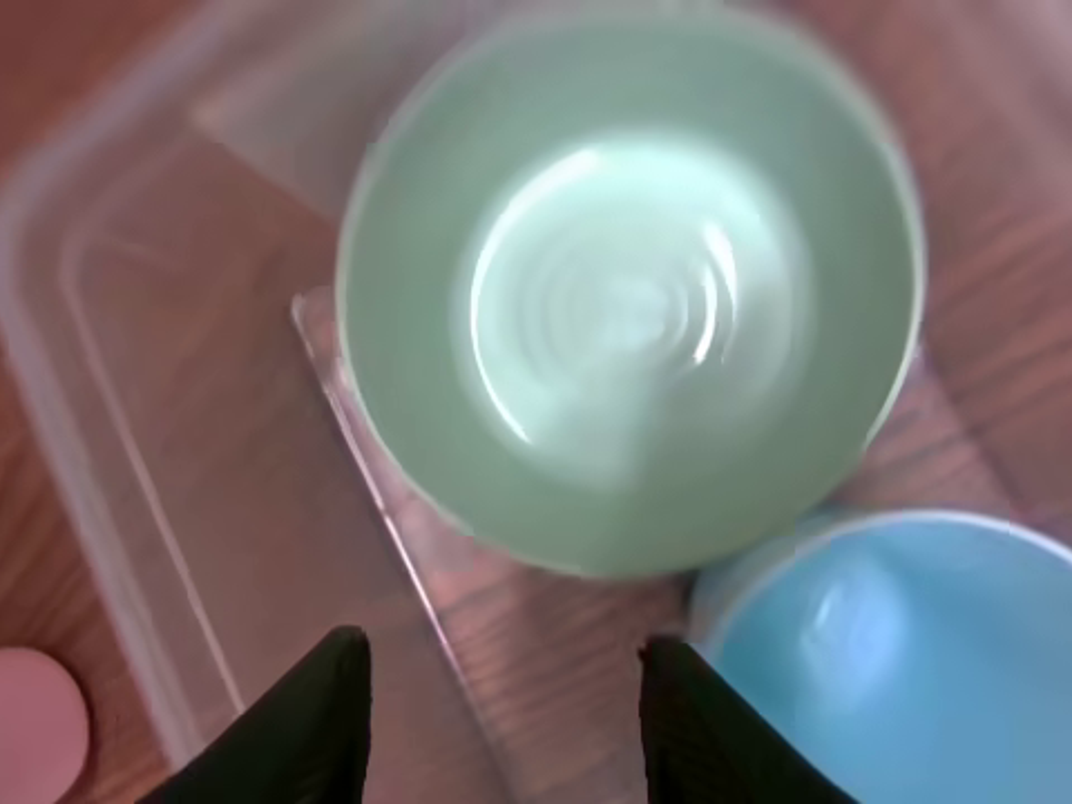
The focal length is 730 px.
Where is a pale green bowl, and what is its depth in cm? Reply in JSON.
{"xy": [630, 280], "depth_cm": 19.4}
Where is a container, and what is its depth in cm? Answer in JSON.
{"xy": [159, 233], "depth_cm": 25.6}
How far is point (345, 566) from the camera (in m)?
0.235
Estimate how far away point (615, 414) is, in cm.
19.3
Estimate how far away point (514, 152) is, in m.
0.183
